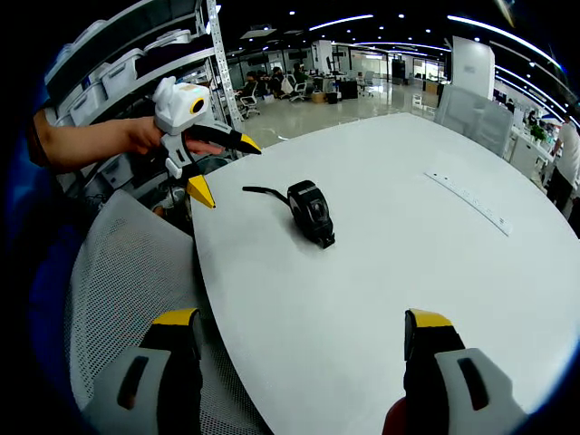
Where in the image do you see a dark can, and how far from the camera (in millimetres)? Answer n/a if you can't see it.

n/a

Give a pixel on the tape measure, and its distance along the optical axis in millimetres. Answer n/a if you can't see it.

(313, 211), 296 millimetres

